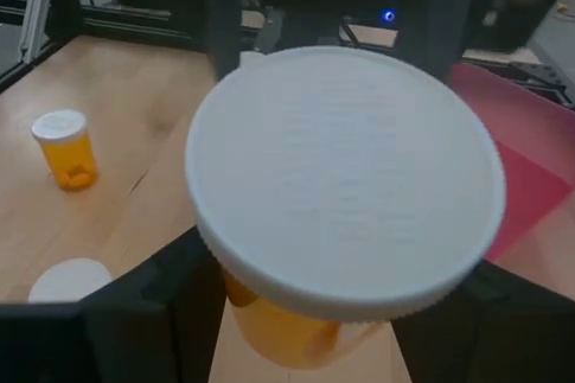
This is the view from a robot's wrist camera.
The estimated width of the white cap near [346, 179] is 4 cm.
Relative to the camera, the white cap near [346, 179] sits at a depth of 5 cm.
